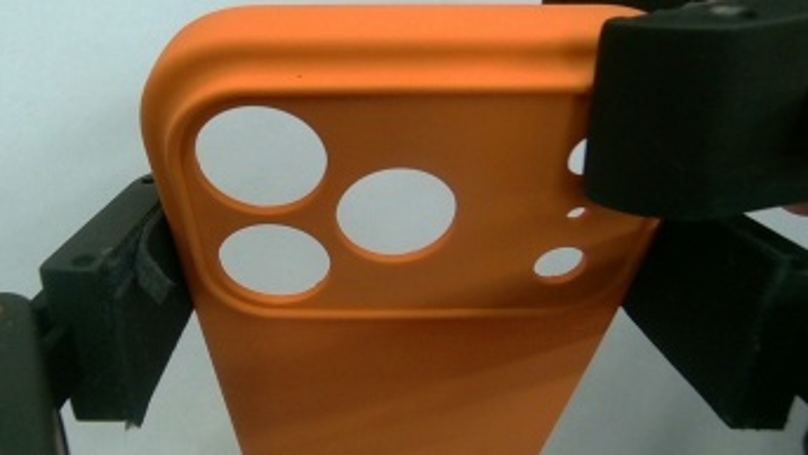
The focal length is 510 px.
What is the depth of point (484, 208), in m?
0.07
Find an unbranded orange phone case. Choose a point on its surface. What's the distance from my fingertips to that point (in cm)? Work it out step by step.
Where the fingertips would meet: at (395, 215), depth: about 11.2 cm
Unbranded orange phone case: at (408, 366), depth: about 9.0 cm
Forward = object depth - fingertip depth = 9.0 - 11.2 = -2.2 cm
Right of the fingertips: about 0.0 cm
Down from the fingertips: about 2.5 cm
Straight-line distance = sqrt(forward^2 + right^2 + down^2) = sqrt((-2.2)^2 + 0.0^2 + 2.5^2) = 3.3 cm
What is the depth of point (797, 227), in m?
0.28
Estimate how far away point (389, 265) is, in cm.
7.5
